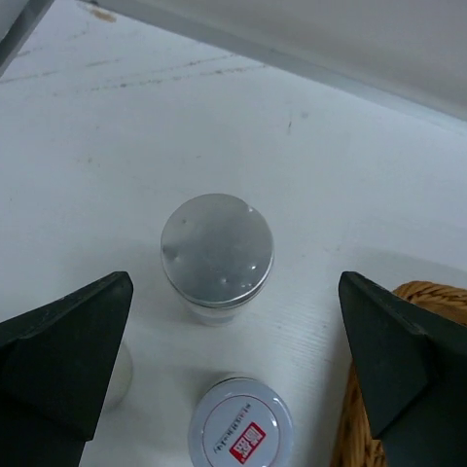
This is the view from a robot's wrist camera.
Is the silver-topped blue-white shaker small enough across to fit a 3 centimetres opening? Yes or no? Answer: No
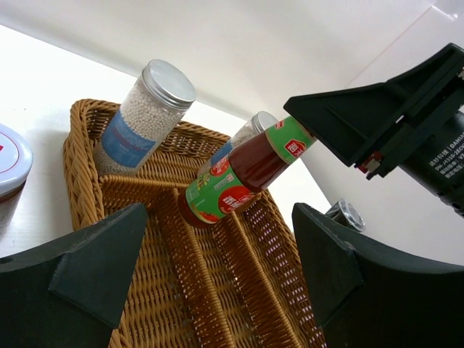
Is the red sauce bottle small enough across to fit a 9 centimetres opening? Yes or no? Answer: Yes
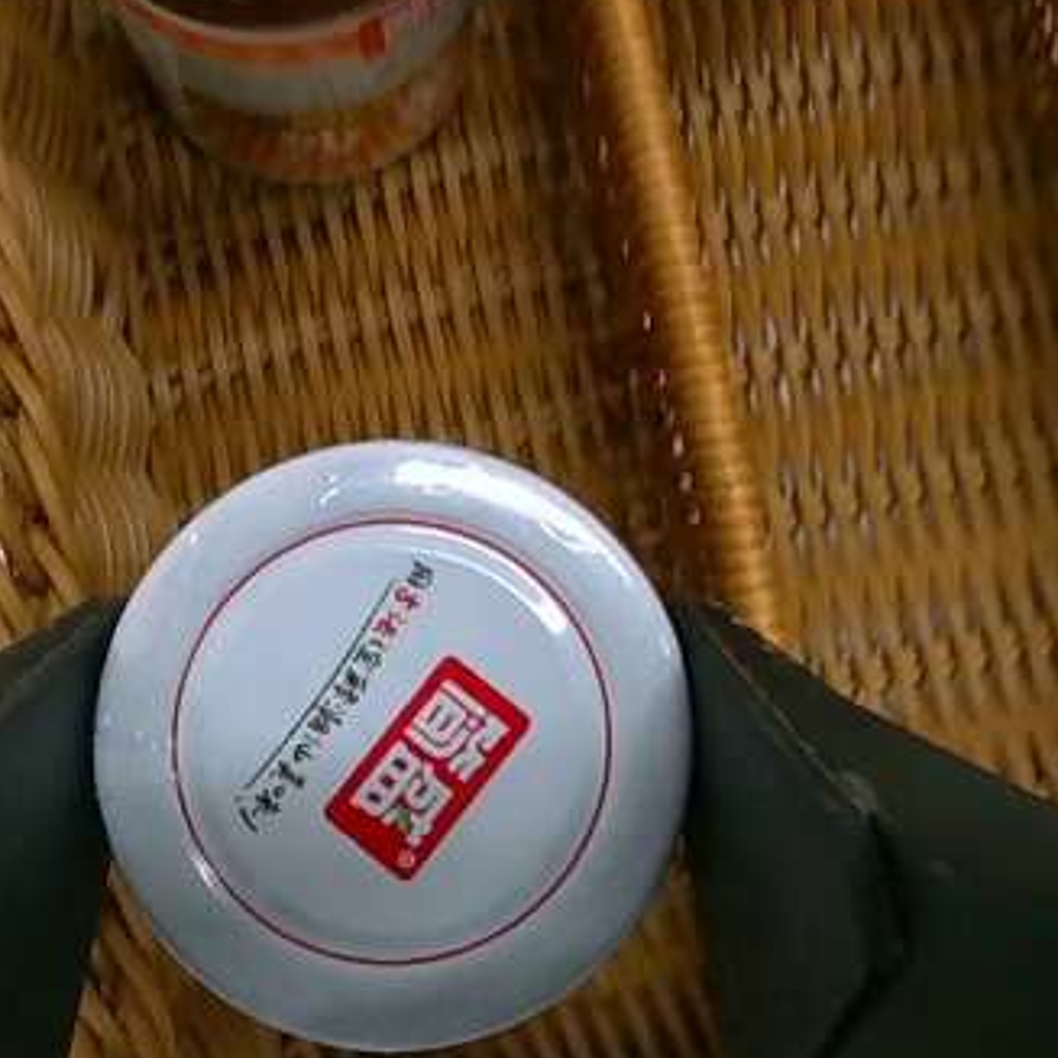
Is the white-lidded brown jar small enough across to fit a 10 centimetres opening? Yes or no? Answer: Yes
